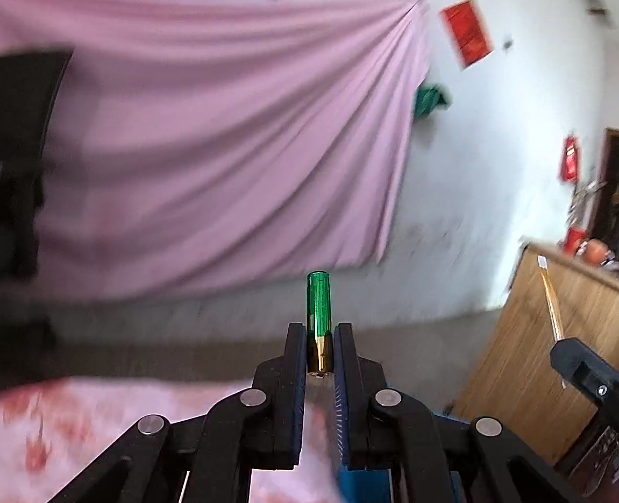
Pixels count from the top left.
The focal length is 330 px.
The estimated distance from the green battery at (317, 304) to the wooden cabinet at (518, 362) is 84.6 cm.
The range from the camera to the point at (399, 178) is 124.2 cm.
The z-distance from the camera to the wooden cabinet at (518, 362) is 70.9 cm.
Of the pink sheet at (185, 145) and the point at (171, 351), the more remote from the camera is the point at (171, 351).
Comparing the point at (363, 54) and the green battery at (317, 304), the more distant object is the point at (363, 54).
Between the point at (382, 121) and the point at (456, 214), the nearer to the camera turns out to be the point at (382, 121).
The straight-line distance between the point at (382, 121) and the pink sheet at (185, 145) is 70.0 cm.
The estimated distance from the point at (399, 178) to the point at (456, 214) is 55.6 cm.
